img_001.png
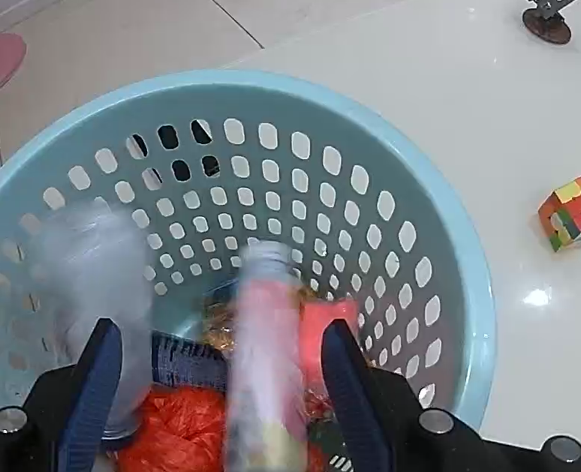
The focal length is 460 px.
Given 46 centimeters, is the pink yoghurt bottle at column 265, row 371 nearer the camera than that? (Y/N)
Y
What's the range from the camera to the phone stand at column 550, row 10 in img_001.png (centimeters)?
60.4 centimeters
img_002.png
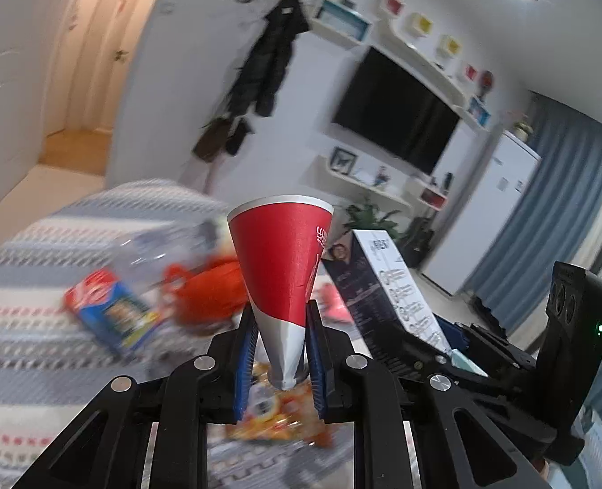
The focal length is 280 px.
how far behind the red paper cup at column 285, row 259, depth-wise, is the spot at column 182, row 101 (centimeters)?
129.9 centimeters
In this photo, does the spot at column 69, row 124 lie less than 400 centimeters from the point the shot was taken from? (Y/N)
Y
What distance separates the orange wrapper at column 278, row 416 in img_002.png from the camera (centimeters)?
21.6 centimeters
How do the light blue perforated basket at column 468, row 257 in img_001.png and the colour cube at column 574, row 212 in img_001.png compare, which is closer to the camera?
the light blue perforated basket
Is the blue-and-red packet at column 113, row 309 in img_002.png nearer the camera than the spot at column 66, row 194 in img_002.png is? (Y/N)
Y
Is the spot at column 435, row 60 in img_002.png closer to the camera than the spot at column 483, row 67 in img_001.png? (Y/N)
N
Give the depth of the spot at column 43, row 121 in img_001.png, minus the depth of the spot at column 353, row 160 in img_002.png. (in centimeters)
-83.9 centimeters
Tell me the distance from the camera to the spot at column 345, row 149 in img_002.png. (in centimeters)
192.4 centimeters
